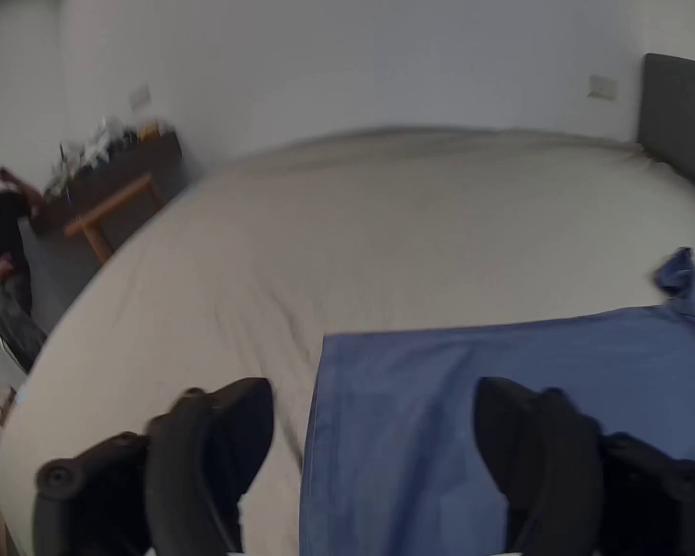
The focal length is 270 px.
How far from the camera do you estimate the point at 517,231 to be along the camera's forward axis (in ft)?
1.163

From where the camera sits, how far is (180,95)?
932 millimetres

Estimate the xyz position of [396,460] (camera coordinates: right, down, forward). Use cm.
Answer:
(3.3, 14.0, 17.5)

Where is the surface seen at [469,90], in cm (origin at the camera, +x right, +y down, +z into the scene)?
(45.3, -71.9, 79.8)

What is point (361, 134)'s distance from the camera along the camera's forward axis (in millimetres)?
971

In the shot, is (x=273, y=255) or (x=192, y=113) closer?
(x=273, y=255)

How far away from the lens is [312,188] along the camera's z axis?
616mm

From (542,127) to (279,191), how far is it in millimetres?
1077

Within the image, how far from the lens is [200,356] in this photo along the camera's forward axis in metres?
0.291

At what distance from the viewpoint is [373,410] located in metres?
0.212

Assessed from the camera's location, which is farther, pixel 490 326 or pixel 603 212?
pixel 603 212

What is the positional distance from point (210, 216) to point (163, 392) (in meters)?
0.479

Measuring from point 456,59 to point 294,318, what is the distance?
105.3cm

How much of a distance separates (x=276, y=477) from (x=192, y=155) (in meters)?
1.432

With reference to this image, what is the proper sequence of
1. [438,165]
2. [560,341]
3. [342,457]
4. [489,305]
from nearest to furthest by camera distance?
[342,457] < [560,341] < [489,305] < [438,165]

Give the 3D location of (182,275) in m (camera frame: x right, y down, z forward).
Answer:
(-0.298, 0.000, 0.435)

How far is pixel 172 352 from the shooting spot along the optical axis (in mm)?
301

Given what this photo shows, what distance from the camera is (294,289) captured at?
0.352 meters

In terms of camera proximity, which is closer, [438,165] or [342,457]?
[342,457]

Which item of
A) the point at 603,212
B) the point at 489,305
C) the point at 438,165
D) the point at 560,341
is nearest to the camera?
the point at 560,341

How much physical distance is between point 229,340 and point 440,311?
0.244 metres

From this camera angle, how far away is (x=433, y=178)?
0.547 meters

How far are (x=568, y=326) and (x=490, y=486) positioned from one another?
0.184m
